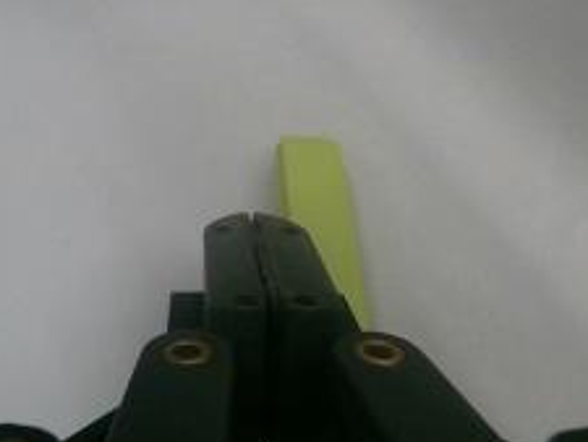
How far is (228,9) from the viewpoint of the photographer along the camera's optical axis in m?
0.16

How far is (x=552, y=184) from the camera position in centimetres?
14.2

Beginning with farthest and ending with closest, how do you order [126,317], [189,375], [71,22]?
[71,22]
[126,317]
[189,375]

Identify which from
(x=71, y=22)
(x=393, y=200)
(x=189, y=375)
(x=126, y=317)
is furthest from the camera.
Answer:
(x=71, y=22)

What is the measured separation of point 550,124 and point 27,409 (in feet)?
0.45

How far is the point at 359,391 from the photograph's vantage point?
6.5cm

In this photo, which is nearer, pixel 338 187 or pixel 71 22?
pixel 338 187

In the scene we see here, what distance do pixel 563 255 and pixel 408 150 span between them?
0.04m

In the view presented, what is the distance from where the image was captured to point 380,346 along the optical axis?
0.07m

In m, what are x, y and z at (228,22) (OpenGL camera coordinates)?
(-0.019, 0.055, -0.161)

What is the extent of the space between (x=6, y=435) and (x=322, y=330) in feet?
0.13

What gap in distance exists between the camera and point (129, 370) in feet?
0.35

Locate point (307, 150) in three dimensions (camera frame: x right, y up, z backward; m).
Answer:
(0.002, 0.016, -0.134)

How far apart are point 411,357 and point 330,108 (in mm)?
87

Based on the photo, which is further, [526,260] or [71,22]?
[71,22]

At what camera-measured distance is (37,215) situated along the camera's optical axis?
0.402 feet

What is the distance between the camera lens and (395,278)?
0.407 ft

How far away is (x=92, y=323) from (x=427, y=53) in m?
0.11

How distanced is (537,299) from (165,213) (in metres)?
0.08

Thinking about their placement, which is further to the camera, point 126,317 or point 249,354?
point 126,317

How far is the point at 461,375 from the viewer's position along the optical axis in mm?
115

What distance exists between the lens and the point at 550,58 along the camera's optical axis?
16.4 centimetres

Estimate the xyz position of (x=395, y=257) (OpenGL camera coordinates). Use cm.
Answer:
(2.1, -0.8, -12.7)
